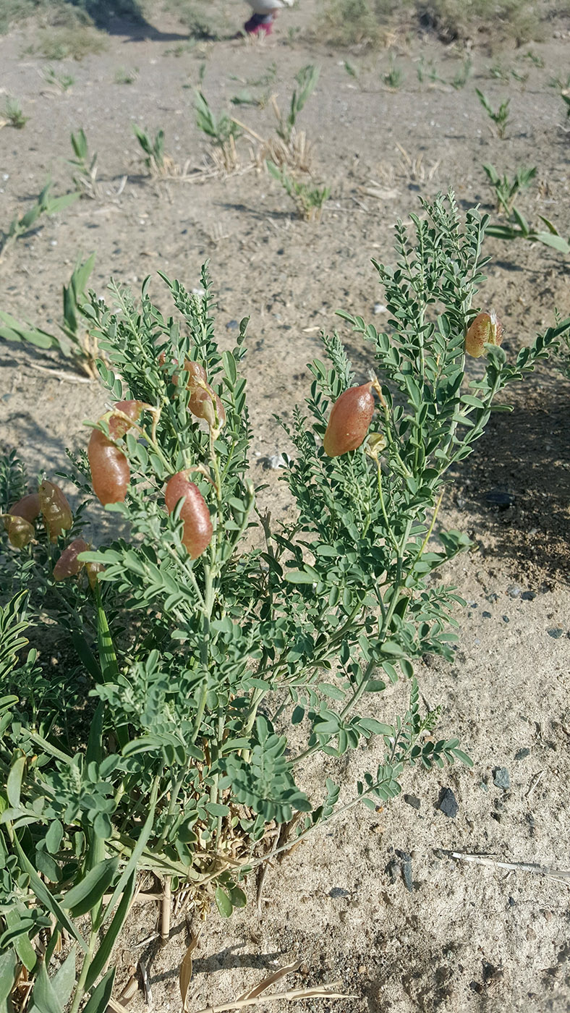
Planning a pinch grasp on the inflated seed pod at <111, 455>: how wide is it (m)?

0.011

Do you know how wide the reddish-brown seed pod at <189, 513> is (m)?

0.010

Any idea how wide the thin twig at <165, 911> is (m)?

0.003

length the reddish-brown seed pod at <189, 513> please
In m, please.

0.023

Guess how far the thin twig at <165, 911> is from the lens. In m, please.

0.363

